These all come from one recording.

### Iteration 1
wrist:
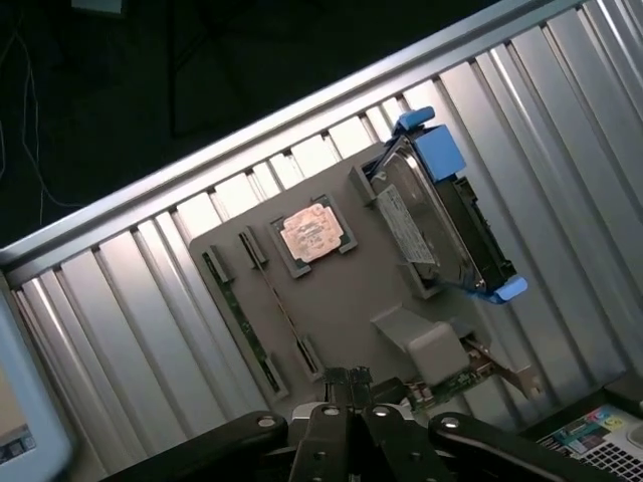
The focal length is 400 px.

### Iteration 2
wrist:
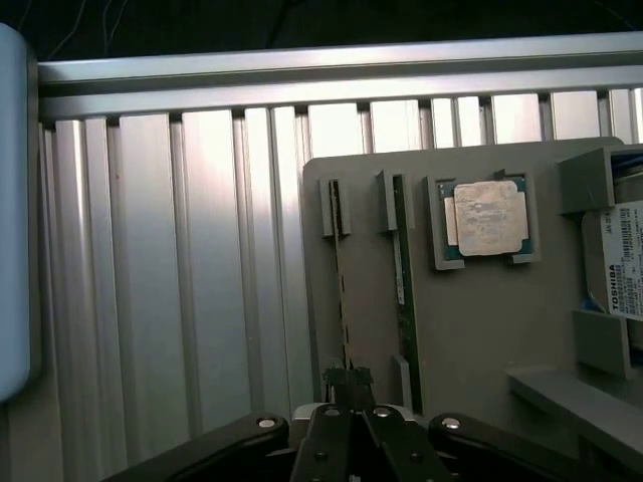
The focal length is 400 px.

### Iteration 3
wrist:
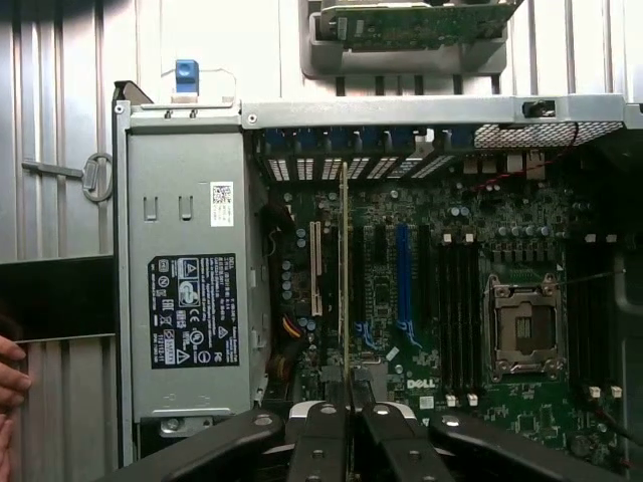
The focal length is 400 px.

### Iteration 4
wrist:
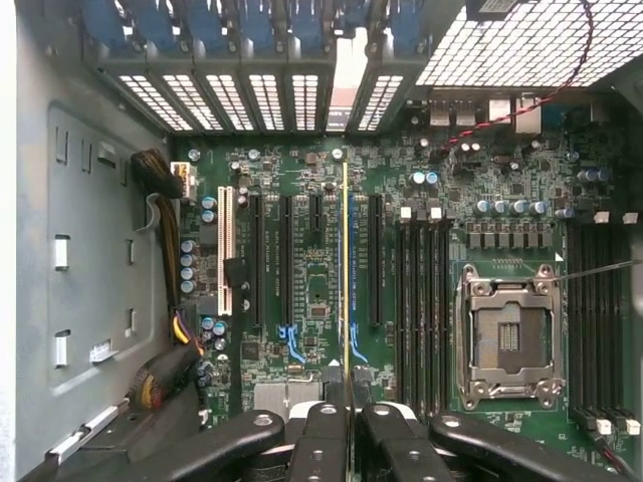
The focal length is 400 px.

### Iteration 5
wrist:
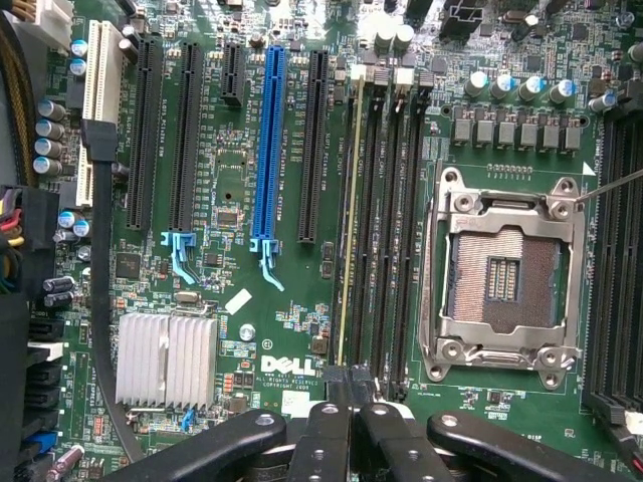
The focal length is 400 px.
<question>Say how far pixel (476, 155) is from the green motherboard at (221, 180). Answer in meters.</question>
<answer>0.125</answer>
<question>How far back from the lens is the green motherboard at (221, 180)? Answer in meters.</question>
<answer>0.193</answer>
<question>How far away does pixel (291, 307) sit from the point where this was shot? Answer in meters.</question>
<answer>0.192</answer>
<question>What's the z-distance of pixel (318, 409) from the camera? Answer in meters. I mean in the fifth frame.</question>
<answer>0.110</answer>
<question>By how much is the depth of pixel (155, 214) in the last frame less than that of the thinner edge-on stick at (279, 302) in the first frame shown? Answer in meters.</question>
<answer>0.149</answer>
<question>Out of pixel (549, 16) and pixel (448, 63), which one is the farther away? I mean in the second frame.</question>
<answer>pixel (549, 16)</answer>
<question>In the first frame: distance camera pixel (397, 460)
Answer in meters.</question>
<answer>0.080</answer>
